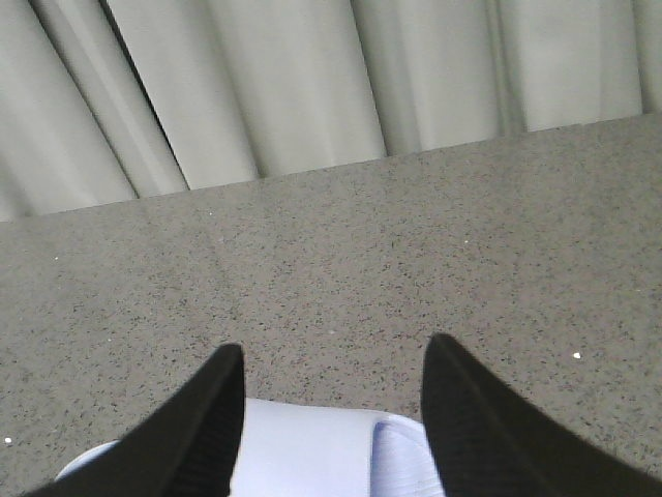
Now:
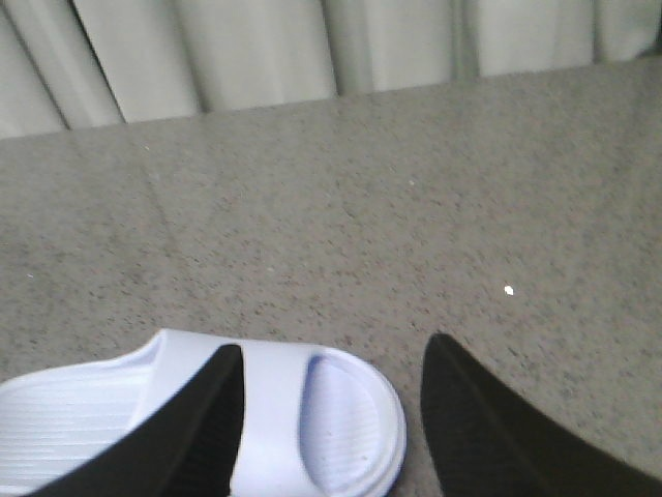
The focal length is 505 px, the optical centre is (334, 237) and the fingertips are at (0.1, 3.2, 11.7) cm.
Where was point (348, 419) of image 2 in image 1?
[418, 489]
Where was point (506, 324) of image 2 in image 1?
[577, 392]
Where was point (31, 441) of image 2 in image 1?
out of view
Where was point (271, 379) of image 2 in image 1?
[338, 445]
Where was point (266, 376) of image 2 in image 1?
[332, 441]
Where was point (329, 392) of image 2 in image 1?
[397, 461]
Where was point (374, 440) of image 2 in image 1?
out of view
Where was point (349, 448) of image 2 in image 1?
out of view
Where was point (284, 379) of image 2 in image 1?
[351, 445]
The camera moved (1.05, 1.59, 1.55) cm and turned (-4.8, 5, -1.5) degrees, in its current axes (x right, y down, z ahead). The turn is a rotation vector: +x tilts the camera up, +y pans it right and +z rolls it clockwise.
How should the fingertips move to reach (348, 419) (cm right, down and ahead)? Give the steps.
Match in image 1: (418, 489)
Lens distortion: small, but the point shifts too little to triangulate reliably
Depth: about 25.6 cm
Right of the camera = (x - centre x) * depth / focal length = (348 - 334) * 25.6 / 505 = 0.7 cm
Down from the camera = (y - centre y) * depth / focal length = (419 - 237) * 25.6 / 505 = 9.2 cm
From the fingertips = (right, down, depth) - fingertips = (0.7, 9.2, 25.6) - (0.1, 3.2, 11.7) = (0.6, 6.0, 13.9) cm
Between the fingers? no
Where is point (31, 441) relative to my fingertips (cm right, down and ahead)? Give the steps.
Match in image 1: out of view, so can't triangulate
Depth: about 27.2 cm
Right of the camera = (x - centre x) * depth / focal length = (31 - 334) * 27.2 / 505 = -16.3 cm
Down from the camera = (y - centre y) * depth / focal length = (441 - 237) * 27.2 / 505 = 11.0 cm
From the fingertips = (right, down, depth) - fingertips = (-16.3, 11.0, 27.2) - (0.1, 3.2, 11.7) = (-16.4, 7.8, 15.5) cm
Between the fingers? no
